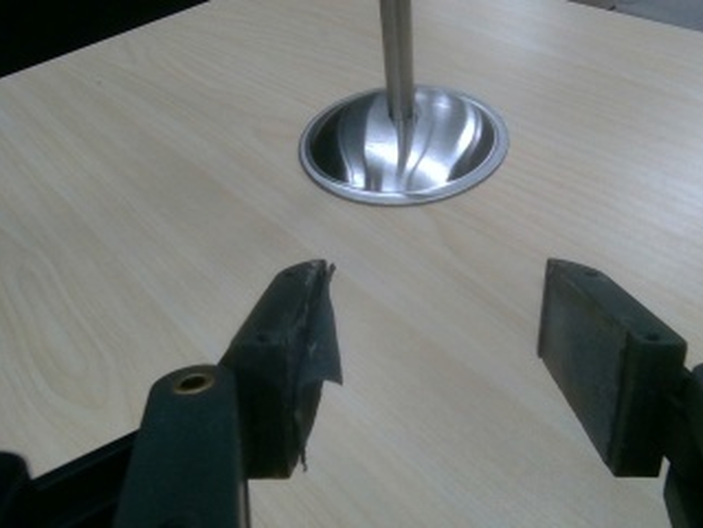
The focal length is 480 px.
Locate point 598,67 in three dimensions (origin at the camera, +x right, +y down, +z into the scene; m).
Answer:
(0.208, -0.166, 0.383)

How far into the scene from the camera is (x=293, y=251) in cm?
28.5

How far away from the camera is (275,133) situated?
1.213 feet

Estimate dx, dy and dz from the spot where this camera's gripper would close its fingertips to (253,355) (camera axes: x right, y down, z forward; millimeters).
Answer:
(-33, 5, -41)

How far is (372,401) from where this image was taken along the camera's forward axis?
215 mm

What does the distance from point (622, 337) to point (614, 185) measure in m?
0.26

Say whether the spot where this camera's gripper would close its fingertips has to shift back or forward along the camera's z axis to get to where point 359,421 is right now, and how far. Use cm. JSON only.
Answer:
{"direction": "forward", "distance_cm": 9.9}

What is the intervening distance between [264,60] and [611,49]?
315mm

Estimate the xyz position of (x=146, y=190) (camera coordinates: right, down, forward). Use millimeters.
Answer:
(-140, -51, 340)

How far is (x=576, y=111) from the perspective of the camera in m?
0.35

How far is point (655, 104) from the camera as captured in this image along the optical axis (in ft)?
1.12

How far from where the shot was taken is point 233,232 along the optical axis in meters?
0.30

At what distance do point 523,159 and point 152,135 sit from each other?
283mm

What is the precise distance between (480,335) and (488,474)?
0.216ft

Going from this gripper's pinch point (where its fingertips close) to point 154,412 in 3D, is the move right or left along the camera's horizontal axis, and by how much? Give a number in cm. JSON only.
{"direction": "left", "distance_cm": 4.3}

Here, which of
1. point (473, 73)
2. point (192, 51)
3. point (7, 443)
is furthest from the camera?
point (192, 51)

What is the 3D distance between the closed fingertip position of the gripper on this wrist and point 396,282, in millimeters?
148

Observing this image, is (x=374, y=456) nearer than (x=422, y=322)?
Yes

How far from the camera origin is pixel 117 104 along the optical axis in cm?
42.6

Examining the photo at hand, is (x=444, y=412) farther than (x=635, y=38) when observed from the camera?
No

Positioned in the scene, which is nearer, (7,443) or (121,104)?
(7,443)

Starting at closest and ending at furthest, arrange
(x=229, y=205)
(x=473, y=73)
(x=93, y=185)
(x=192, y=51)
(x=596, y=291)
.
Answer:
(x=596, y=291) < (x=229, y=205) < (x=93, y=185) < (x=473, y=73) < (x=192, y=51)

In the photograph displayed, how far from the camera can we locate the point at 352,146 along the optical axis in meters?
0.34

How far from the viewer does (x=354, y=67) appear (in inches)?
16.84

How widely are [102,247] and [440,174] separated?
216 mm

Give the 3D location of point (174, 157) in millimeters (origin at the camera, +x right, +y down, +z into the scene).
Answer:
(-129, -79, 364)
